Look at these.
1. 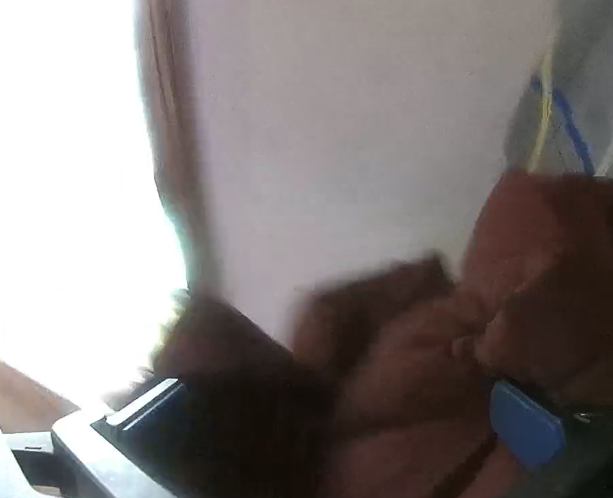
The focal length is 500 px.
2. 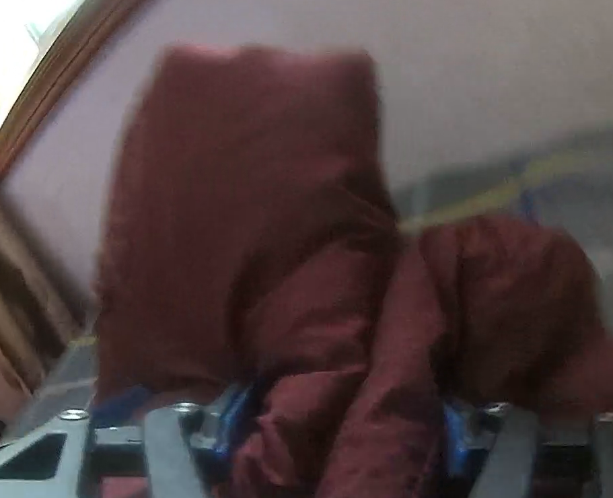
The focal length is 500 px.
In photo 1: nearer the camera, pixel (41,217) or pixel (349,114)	pixel (349,114)
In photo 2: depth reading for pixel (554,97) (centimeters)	43.3
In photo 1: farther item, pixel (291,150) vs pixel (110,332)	pixel (110,332)
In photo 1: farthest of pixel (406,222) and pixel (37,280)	pixel (37,280)
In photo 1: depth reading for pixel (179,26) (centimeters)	46.7
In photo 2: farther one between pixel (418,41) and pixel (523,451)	pixel (418,41)
